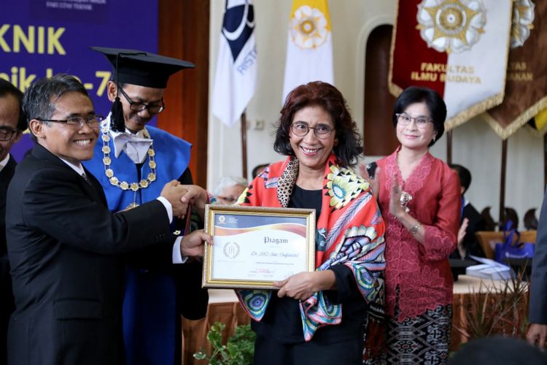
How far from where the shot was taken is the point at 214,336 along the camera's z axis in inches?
136

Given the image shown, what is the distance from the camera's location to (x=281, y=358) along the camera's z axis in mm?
2420

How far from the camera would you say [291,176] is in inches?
101

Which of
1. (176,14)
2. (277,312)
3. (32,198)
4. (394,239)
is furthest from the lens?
(176,14)

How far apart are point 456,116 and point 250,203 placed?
4819mm

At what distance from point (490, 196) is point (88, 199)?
6.84 m

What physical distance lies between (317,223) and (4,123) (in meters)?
1.15

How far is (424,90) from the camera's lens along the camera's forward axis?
3012 mm

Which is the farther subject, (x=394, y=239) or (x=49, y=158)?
(x=394, y=239)

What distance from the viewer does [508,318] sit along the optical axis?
364cm

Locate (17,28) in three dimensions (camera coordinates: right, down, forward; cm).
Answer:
(-211, -126, 579)

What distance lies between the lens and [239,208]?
2357mm

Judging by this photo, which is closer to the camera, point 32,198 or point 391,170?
point 32,198

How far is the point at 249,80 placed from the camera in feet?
20.9

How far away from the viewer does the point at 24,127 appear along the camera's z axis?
2543 millimetres

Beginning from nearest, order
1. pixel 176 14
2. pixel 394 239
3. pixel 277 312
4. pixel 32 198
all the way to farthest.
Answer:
pixel 32 198
pixel 277 312
pixel 394 239
pixel 176 14

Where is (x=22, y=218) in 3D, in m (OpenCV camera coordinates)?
(-0.74, 0.11, 2.09)

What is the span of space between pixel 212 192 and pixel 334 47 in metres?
2.08

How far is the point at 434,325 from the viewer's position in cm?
288

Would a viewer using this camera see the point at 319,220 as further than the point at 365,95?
No

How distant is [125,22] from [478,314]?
398 cm

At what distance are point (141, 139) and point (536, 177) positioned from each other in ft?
22.2

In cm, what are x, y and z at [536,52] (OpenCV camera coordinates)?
(264, -131, 707)
